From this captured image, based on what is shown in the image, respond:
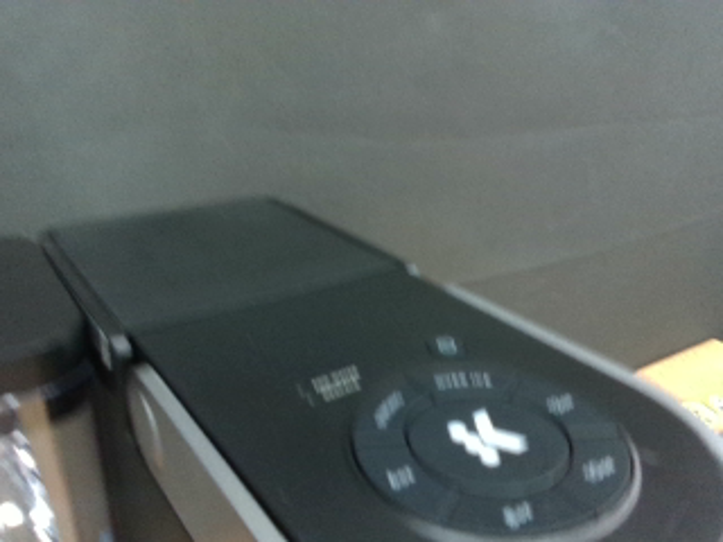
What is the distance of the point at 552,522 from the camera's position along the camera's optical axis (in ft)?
0.466

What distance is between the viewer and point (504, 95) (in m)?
0.536

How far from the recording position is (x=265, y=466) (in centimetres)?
16.1

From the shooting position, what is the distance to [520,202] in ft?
1.917

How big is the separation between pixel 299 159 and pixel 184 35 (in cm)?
10.8

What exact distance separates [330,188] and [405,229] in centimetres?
7.2

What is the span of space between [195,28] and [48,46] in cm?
8.3

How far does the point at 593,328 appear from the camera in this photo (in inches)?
27.58

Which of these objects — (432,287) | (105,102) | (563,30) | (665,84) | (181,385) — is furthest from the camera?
(665,84)

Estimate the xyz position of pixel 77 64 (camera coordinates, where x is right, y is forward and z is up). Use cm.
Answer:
(-16.6, 39.2, 11.6)

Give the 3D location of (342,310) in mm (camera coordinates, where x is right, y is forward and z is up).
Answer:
(-11, 238, -14)

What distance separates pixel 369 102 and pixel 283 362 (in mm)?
313

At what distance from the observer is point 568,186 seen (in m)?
0.608

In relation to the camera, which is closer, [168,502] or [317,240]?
[168,502]

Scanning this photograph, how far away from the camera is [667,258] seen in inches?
28.72

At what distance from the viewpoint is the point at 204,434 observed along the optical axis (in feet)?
0.571

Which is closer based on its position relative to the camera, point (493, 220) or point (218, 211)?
point (218, 211)

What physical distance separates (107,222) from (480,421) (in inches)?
8.72

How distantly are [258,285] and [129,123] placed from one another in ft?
0.701

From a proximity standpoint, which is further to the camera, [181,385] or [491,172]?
[491,172]

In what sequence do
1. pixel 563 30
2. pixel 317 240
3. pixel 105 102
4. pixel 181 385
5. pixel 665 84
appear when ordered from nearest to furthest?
pixel 181 385 < pixel 317 240 < pixel 105 102 < pixel 563 30 < pixel 665 84

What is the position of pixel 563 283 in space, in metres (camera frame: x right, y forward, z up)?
(0.179, 0.650, -0.012)

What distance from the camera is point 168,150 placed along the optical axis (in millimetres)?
438
